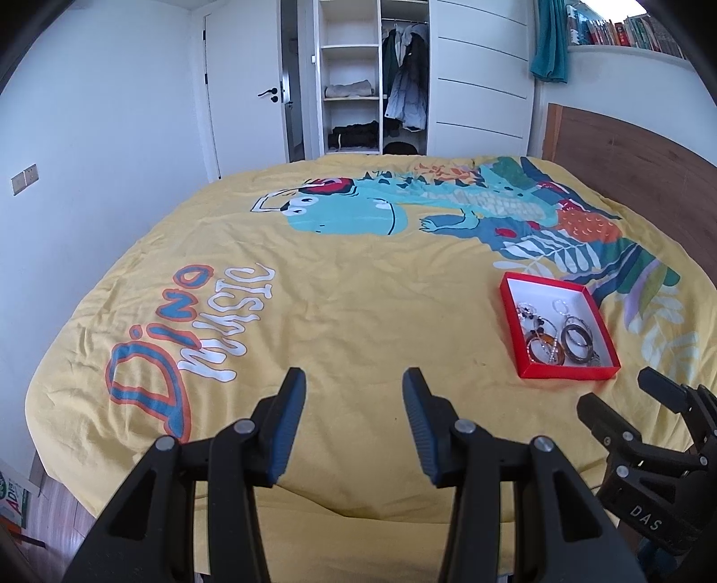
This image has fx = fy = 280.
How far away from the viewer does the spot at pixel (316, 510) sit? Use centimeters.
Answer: 19.8 cm
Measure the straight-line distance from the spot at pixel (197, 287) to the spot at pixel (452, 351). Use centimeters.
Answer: 47.5 cm
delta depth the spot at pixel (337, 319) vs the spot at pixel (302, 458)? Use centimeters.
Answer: 16.9 cm
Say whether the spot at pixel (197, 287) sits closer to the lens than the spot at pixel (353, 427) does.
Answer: no
